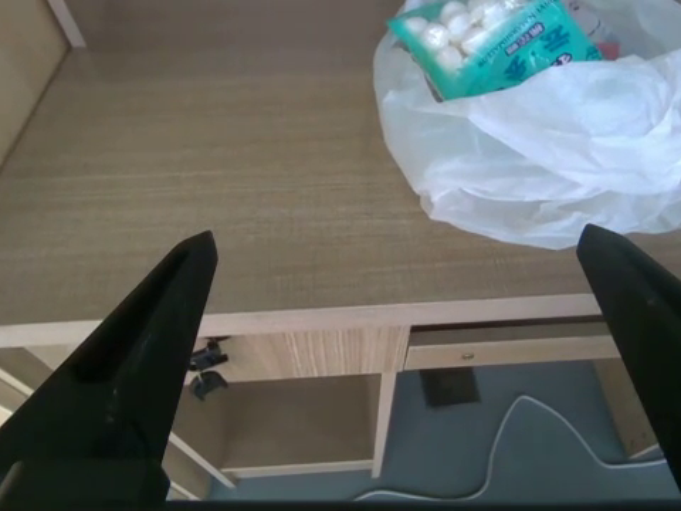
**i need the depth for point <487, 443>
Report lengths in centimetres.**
~82.9cm

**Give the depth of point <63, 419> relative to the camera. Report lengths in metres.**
~0.073m

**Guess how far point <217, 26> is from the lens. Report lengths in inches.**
~18.9in

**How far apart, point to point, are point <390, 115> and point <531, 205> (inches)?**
~4.2in

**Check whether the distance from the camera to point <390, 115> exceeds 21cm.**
Yes

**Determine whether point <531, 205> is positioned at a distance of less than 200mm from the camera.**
No

